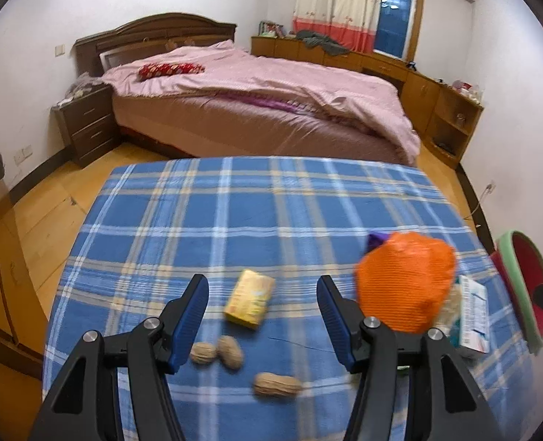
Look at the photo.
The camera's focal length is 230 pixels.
From the viewpoint of this photo, the spot at pixel column 103, row 64 is 107.0 cm away.
The 3D distance between the spot at pixel column 266, row 396 and the spot at pixel column 86, row 137 comes to 178.0 cm.
From the camera, the spot at pixel column 118, row 188 is more distant than the spot at pixel column 365, row 342 by 18.7 cm.
The spot at pixel column 293, row 248 has a depth from the camera of 21.7 cm.
The nearer to the camera, of the spot at pixel column 86, row 137 and the spot at pixel column 435, row 176, is the spot at pixel column 86, row 137.
